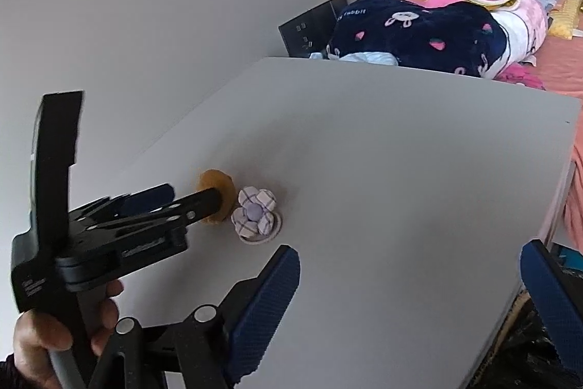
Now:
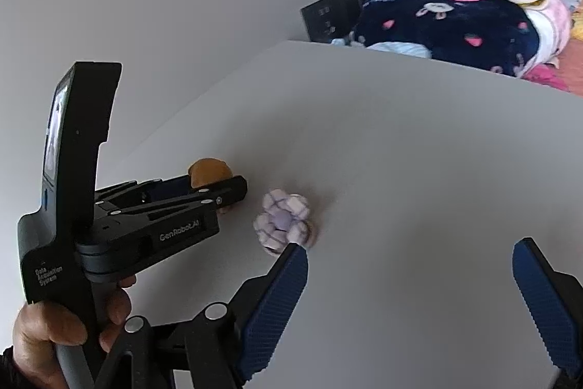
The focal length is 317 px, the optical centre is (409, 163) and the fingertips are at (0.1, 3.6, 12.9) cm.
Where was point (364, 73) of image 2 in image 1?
[337, 83]
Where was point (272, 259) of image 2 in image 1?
[262, 262]
